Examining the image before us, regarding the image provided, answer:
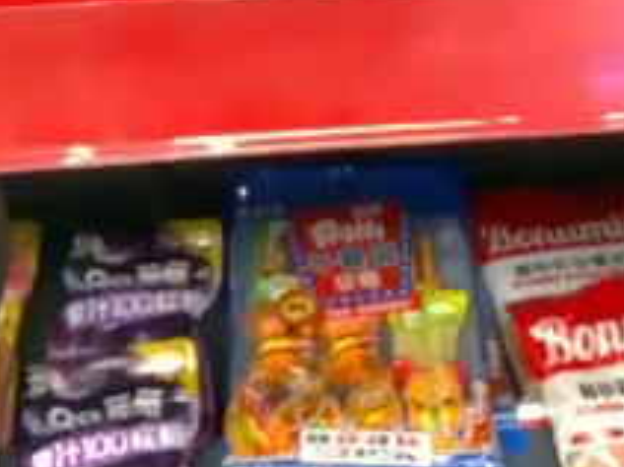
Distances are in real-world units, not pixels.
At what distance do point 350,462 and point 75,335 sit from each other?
19.9cm

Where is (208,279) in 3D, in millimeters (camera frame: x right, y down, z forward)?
(-69, 31, 635)

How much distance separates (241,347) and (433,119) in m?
0.386

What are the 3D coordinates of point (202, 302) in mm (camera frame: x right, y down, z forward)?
(-72, 46, 626)

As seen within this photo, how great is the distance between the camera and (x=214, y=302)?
0.628 meters

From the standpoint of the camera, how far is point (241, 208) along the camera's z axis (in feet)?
2.121

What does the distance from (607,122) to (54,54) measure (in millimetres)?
123

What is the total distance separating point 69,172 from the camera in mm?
677

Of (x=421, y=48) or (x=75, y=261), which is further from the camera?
(x=75, y=261)

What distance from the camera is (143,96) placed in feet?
0.698

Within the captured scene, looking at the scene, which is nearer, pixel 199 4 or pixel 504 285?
pixel 199 4

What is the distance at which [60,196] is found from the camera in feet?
2.234

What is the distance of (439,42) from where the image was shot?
211 mm

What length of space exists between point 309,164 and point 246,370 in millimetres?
166

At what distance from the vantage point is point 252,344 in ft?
1.921

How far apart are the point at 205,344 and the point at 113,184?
0.472ft

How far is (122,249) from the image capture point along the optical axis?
658mm

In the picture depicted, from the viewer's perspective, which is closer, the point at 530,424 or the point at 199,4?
the point at 199,4

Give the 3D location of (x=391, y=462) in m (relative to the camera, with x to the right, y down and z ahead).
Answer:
(0.044, 0.129, 0.539)

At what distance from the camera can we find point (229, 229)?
651mm

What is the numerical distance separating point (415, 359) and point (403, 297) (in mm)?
44
